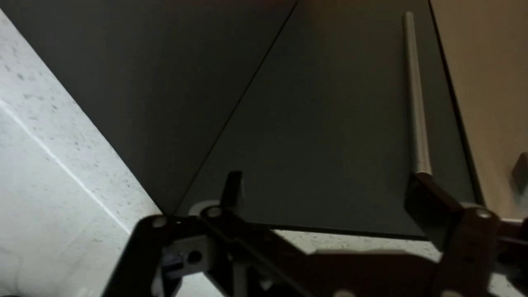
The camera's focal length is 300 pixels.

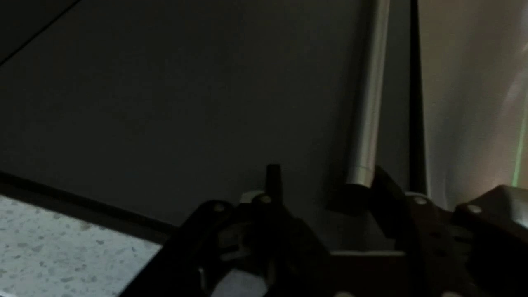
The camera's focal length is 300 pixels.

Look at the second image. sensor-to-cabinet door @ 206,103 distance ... 19.9 centimeters
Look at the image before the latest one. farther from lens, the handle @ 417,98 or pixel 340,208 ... the handle @ 417,98
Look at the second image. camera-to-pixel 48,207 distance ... 15.2 centimeters
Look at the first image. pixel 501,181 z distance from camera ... 24.4 centimeters
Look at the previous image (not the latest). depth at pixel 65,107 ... 20.6 centimeters
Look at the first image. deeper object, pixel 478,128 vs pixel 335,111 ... pixel 335,111
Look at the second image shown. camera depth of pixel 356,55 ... 24.4 centimeters
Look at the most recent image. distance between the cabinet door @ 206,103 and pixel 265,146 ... 5.0 centimeters
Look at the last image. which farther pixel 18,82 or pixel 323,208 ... pixel 18,82
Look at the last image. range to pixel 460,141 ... 20.7 centimeters
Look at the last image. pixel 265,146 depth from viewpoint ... 18.6 centimeters
